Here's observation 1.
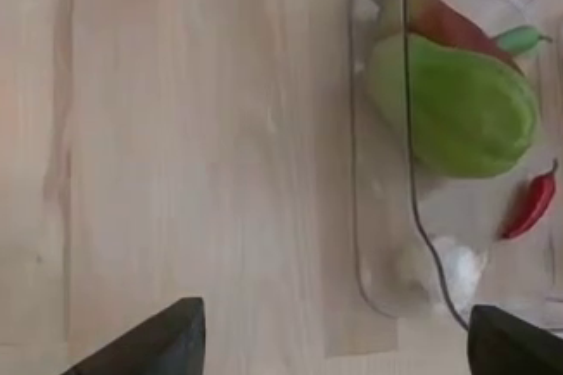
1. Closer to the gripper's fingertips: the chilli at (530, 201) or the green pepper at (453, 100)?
green pepper
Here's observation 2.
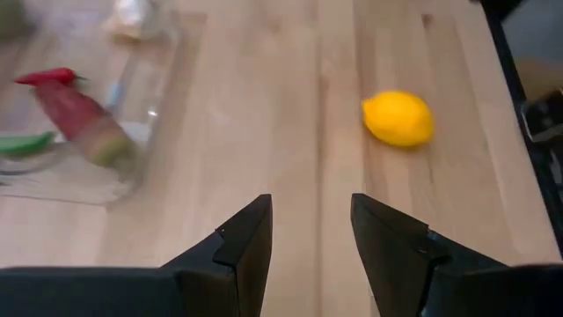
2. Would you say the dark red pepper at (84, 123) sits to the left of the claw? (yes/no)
yes
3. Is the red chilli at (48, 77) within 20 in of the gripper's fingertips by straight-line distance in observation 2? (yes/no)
yes
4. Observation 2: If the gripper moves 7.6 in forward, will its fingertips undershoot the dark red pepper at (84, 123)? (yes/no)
no
